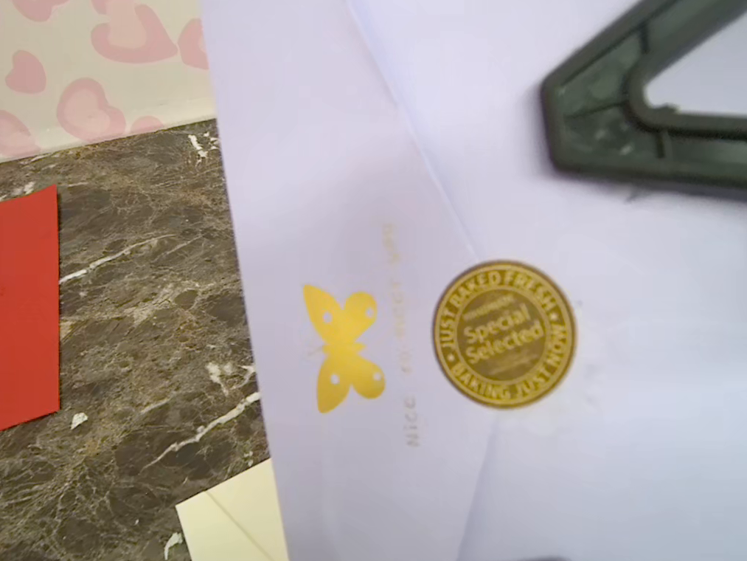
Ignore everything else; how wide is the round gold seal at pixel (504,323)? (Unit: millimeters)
about 24 mm
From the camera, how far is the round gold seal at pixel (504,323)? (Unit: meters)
about 0.087 m
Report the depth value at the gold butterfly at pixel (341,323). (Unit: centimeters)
about 9.5 cm
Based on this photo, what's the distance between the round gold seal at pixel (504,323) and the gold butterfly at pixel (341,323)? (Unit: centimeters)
about 3.0 cm
